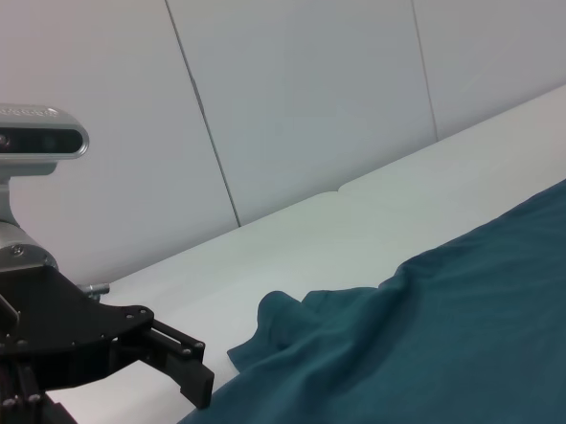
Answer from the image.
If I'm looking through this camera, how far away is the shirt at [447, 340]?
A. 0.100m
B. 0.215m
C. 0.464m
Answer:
C.
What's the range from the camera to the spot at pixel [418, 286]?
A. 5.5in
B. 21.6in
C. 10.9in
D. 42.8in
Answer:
B.
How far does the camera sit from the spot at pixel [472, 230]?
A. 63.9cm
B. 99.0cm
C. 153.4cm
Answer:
A.
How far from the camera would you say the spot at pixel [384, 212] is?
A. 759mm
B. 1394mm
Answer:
A.
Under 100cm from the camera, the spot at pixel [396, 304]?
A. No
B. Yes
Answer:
B.
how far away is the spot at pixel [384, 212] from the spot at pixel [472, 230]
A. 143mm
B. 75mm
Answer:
A.
